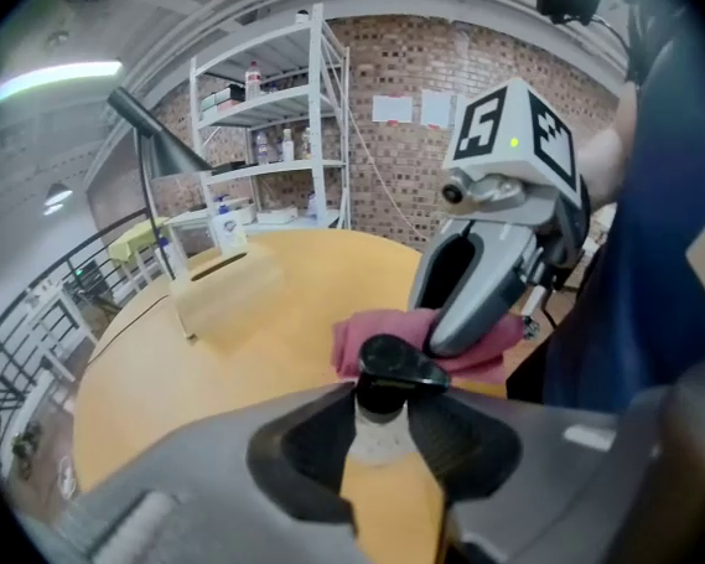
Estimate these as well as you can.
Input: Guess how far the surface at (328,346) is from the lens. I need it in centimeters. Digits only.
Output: 28.3
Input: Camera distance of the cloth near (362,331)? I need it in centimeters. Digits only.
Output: 11.5
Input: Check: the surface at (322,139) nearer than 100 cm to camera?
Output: No
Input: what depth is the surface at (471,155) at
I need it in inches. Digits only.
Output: 4.0
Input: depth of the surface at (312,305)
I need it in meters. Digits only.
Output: 0.365
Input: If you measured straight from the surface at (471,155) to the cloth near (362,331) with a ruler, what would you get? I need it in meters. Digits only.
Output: 0.144
